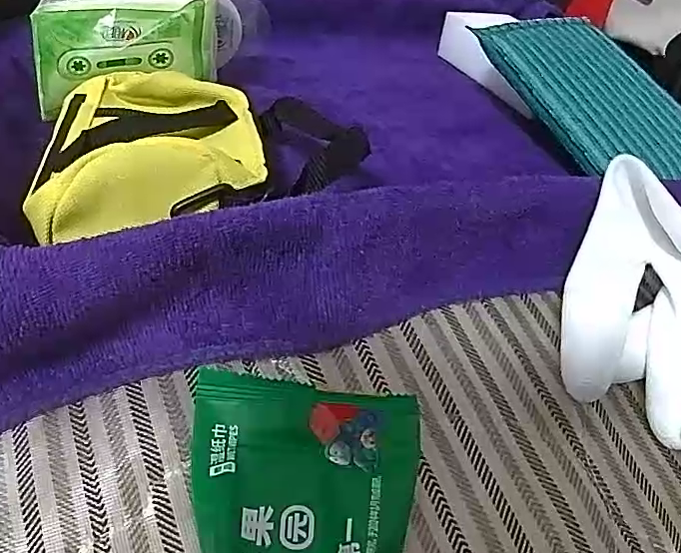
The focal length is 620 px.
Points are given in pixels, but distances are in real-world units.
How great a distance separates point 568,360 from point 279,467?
90 mm

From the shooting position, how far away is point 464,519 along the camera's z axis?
136 mm

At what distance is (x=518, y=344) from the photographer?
183 mm

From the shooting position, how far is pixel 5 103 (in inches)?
8.18

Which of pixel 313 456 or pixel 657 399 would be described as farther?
pixel 657 399

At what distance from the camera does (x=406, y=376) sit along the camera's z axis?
16.7 cm

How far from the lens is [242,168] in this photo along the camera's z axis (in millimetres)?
169

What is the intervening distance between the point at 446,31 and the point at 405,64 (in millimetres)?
37

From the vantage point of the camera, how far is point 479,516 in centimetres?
13.7

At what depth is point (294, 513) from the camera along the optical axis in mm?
123

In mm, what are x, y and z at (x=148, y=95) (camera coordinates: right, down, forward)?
(-69, -71, 215)

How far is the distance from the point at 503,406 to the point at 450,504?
37mm

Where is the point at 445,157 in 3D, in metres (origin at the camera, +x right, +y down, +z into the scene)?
(0.044, -0.051, 0.252)

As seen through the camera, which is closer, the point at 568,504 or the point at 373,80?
the point at 568,504

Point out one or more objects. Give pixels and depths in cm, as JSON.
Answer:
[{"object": "green tissue pack", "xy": [122, 45], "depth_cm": 21.9}, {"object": "teal cloth", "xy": [592, 93], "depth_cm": 25.8}, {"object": "yellow pouch", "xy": [141, 153], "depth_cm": 15.6}, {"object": "sock", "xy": [622, 275], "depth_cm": 17.8}, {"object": "purple towel", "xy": [133, 275], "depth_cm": 13.6}]

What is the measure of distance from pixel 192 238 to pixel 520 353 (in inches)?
4.04

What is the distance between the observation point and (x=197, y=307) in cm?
14.9

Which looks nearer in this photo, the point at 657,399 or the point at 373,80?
the point at 657,399
